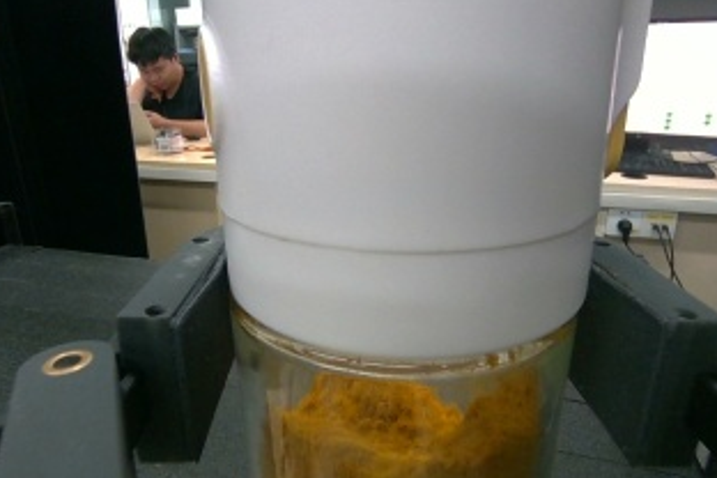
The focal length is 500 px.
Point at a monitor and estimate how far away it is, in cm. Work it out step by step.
Location: (702, 76)
Edge pixels: (700, 137), (707, 20)
Span in pixels = √((707 - 700)² + (137 - 20)²) = 117 px
Physical span ≈ 34.9 cm
Distance = focal length · physical span / span in pixels = 500 · 34.9 / 117 = 149.1 cm
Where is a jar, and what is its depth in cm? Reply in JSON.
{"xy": [412, 180], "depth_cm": 5.5}
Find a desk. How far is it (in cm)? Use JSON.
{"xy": [178, 159], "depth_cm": 156.9}
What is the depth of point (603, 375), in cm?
8.1
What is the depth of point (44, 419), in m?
0.06
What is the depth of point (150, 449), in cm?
7.3
